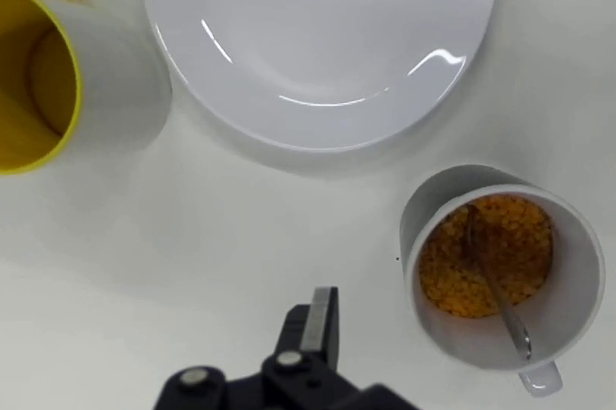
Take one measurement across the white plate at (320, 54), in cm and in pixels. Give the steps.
Physical size ≈ 16.8 cm
Opposite edges: (169, 59), (471, 59)
Apparent size = 471 - 169 = 302 px
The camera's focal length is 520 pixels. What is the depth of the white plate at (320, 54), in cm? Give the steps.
Distance from the camera = focal length × physical size / apparent size = 520 × 16.8 / 302 = 28.9 cm
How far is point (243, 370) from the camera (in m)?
0.351
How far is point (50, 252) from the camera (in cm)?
33.3
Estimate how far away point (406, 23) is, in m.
0.293
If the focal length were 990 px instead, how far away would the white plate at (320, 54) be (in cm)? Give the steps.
Distance from the camera = focal length × physical size / apparent size = 990 × 16.8 / 302 = 55.1 cm
